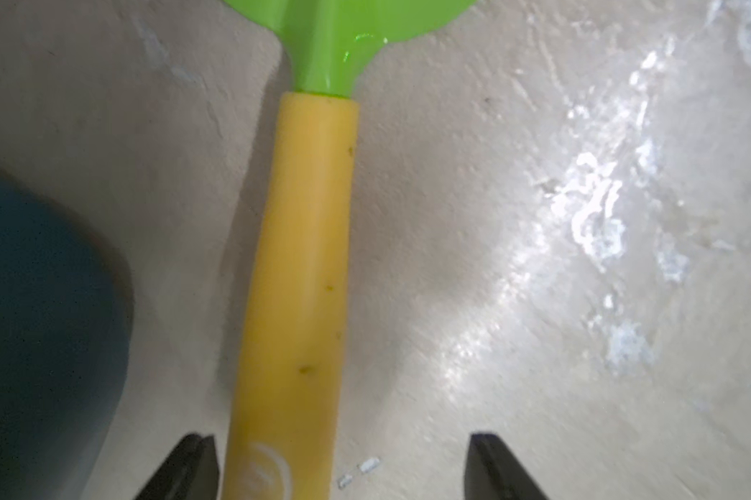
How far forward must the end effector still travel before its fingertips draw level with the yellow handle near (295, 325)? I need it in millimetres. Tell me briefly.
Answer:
Close to 11 mm.
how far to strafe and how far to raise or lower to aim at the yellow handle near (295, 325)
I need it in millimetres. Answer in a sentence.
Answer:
Shift it 9 mm to the left and 22 mm up.
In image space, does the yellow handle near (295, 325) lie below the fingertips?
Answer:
No.
